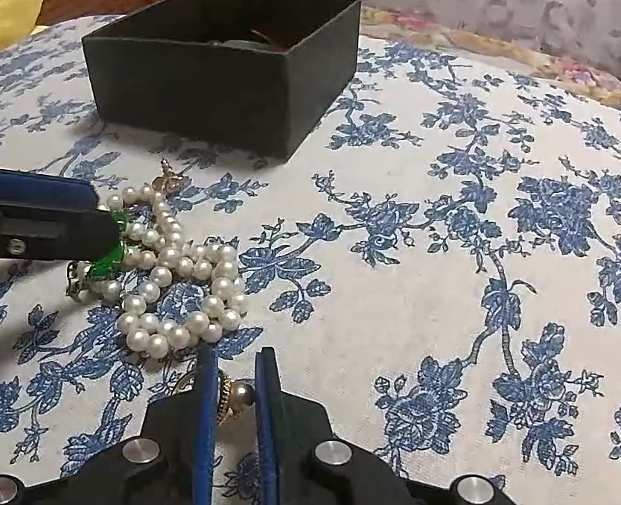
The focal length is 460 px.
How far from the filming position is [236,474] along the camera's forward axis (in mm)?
119

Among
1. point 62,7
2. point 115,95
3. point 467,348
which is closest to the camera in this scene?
point 467,348

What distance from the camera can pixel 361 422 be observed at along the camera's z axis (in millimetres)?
134

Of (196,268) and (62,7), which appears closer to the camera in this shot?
(196,268)

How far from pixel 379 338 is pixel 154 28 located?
24.9 centimetres

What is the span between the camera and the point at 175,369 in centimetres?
14.2

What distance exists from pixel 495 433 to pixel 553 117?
251 mm

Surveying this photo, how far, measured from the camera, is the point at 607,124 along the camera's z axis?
0.296 meters

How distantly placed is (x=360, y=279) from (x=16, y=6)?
71.6 centimetres

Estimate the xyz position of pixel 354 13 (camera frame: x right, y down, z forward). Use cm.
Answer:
(3.2, -14.9, 26.1)

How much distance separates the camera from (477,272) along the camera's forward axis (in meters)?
0.180

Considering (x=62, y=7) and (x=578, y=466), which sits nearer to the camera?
(x=578, y=466)

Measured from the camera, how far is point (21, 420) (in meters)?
0.121

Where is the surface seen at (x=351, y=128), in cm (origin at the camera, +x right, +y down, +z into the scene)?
(2.4, -7.0, 25.6)

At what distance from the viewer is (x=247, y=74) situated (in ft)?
0.658

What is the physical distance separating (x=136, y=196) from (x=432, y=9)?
81.16 inches

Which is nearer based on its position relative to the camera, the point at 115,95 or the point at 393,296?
the point at 393,296

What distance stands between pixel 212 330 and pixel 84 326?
5.0 cm

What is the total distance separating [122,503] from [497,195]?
0.212 m

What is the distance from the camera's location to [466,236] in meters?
0.194

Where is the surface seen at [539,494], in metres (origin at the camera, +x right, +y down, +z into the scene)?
(0.074, 0.073, 0.115)

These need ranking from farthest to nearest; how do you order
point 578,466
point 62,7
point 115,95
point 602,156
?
1. point 62,7
2. point 602,156
3. point 115,95
4. point 578,466

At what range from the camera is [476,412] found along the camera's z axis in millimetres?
136
